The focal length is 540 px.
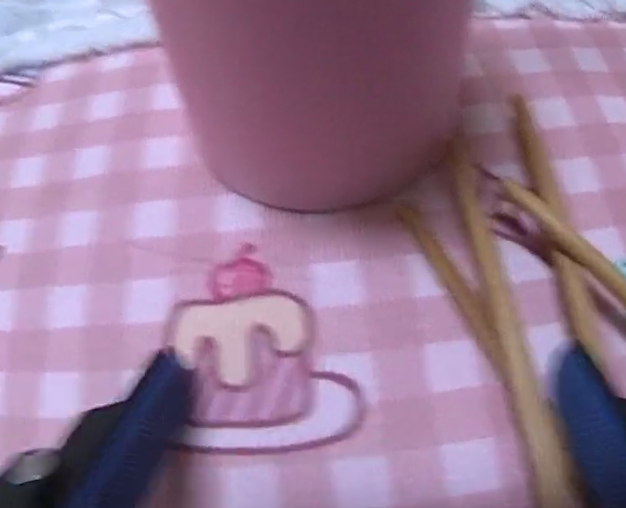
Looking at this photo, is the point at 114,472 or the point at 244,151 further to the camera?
the point at 244,151

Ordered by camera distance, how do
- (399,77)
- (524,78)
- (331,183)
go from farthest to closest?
(524,78) > (331,183) > (399,77)

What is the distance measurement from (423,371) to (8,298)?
0.376 ft

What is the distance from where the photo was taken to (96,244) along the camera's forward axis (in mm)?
145

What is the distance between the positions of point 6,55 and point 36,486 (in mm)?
187

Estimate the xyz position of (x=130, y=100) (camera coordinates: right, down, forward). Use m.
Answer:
(-0.063, -0.051, 0.171)

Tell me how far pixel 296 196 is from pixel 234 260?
23mm

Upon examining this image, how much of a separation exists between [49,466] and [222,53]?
0.082 metres

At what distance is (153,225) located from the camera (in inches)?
5.76

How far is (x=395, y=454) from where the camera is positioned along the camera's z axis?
113 mm

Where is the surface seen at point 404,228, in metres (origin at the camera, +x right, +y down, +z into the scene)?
(0.024, -0.006, 0.140)

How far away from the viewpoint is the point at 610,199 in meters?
0.138

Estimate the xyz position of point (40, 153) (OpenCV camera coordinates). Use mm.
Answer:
(-92, -31, 163)

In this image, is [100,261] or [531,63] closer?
[100,261]

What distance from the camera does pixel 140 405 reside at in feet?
0.317

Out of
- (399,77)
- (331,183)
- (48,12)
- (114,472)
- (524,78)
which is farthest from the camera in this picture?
(48,12)

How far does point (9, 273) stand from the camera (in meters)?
0.142

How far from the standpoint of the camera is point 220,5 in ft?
0.296

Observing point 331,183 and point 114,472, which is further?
point 331,183

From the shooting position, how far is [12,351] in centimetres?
13.0

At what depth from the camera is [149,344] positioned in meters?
0.130

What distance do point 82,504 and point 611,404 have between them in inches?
3.60

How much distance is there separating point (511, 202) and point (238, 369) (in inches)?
3.29
